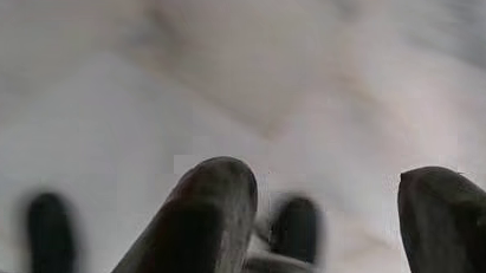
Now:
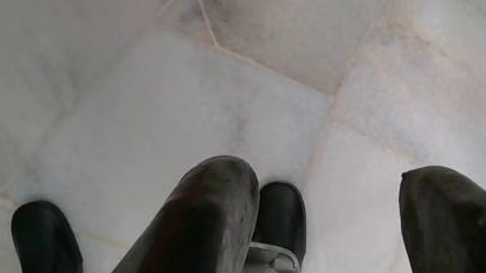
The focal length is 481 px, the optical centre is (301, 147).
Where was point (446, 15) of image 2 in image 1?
[397, 74]
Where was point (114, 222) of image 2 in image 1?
hidden
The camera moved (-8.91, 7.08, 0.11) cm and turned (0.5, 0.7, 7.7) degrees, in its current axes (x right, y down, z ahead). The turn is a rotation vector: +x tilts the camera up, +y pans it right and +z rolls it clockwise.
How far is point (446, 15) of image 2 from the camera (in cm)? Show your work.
Same point in image 1: (397, 74)
Lens distortion: small
Corrected for the turn = (397, 74) rotated by (-0.5, -0.7, -7.7) degrees = (380, 67)
Disparity in x = 380 - 446 = -66 px
Pixels from centre = 380 - 301 = 79 px
Depth = (focal length × move right - pixels from centre × move ahead) / disparity = (481 × (-8.91) - 79 × 0.11) / (-66) = (-4285.71 - 8.69) / (-66) = -4294.4 / (-66) = 65.1 cm
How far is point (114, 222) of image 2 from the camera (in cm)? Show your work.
Same point in image 1: hidden, so can't triangulate
Depth by eye ≈ 64.4 cm
